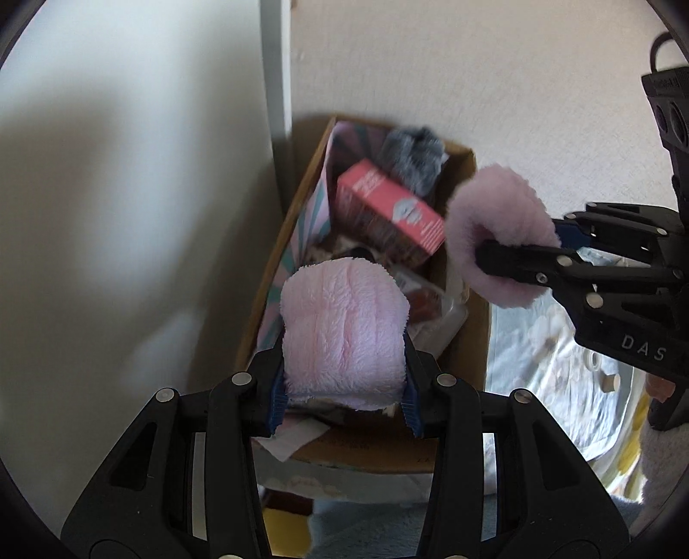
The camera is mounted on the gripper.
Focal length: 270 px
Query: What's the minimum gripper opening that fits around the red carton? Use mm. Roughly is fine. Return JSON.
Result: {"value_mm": 65}
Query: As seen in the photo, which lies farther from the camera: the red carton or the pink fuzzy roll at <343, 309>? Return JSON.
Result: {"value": "red carton"}
